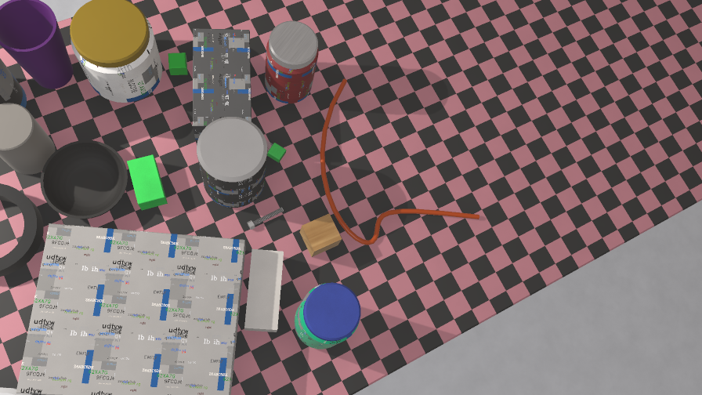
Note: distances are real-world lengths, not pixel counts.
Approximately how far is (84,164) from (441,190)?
435mm

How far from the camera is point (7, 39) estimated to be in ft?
2.31

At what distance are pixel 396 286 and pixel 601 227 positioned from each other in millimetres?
289

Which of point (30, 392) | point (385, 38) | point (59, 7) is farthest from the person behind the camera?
point (59, 7)

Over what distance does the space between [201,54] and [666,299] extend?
140.6 cm

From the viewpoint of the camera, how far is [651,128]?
2.917 ft

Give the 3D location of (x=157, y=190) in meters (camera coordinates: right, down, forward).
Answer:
(-0.222, -0.008, 0.731)

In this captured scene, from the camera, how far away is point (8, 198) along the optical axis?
0.71 meters

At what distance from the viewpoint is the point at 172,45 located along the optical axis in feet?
2.67

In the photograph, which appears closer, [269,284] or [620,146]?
[269,284]

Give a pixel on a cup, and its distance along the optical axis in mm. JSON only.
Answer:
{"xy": [30, 32], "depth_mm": 733}

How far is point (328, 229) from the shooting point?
742 millimetres

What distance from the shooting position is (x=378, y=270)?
772mm

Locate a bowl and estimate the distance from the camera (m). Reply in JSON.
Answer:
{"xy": [84, 179], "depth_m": 0.745}

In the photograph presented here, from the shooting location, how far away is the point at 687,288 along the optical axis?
1.66 metres

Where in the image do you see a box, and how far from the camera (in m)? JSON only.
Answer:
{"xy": [133, 313], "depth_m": 0.662}

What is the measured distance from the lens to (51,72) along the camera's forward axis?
2.401ft

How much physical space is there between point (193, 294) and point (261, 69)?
1.018 ft

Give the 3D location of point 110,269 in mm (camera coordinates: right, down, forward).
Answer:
(-254, 76, 671)

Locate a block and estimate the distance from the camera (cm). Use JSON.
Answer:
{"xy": [146, 182], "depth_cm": 73.2}

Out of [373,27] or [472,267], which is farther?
[373,27]
